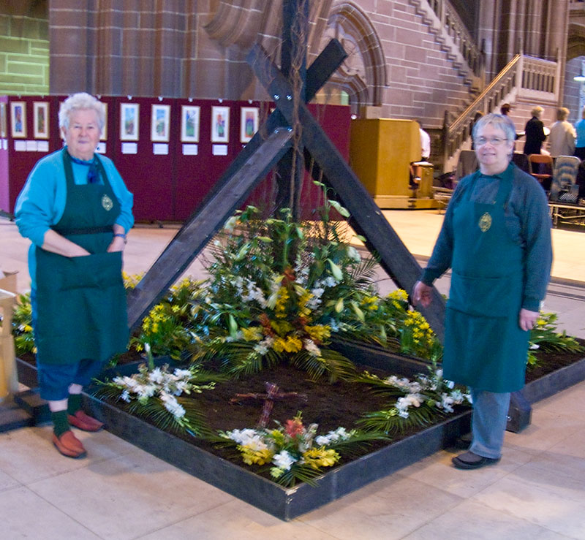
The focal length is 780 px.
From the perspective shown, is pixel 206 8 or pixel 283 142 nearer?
pixel 283 142

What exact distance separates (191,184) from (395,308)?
6088 millimetres

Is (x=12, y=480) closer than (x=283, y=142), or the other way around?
(x=12, y=480)

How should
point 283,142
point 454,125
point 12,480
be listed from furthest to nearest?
point 454,125
point 283,142
point 12,480

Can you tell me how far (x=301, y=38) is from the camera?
446cm

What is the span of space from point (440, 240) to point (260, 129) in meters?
1.57

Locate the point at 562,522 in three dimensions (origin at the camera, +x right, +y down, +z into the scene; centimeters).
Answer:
(99, 92, 284)

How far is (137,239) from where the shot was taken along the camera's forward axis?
9.52 m

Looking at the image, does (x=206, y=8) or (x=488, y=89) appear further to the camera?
(x=488, y=89)

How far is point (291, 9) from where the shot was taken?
14.8 feet

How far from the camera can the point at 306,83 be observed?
15.1 ft

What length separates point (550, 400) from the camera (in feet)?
13.9

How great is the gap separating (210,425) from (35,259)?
105cm

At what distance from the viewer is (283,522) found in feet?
9.11

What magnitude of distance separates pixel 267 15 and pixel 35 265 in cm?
862

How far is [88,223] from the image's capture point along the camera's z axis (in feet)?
10.6

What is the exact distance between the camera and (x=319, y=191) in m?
4.69

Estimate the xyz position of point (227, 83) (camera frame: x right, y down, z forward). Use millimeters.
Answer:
(-944, -2721, 11328)

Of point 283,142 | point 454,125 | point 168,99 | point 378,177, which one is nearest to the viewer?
point 283,142

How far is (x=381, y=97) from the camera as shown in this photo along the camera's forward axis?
17250 mm

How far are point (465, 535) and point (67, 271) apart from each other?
6.04 feet

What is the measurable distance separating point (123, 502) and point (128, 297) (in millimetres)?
1311

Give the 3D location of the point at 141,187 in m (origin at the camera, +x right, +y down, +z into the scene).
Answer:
(-2.05, -1.12, 10.55)
